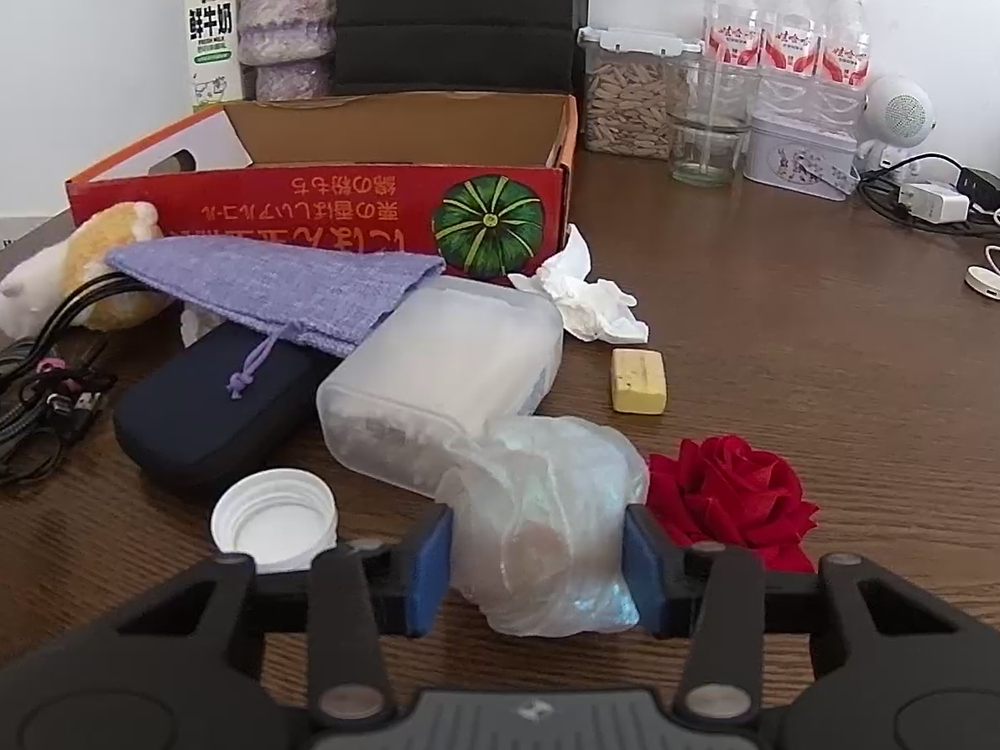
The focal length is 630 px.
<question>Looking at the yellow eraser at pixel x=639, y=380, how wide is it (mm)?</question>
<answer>23 millimeters</answer>
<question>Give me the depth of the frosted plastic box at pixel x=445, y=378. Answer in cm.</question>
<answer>20.3 centimeters</answer>
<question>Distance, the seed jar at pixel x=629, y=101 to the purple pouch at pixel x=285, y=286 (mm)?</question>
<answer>428 millimeters</answer>
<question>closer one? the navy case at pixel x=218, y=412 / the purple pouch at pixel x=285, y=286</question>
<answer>The navy case</answer>
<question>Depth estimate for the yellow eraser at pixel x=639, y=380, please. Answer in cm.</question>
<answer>25.3 centimeters</answer>
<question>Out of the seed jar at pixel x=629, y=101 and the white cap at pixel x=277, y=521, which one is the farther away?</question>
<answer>The seed jar</answer>
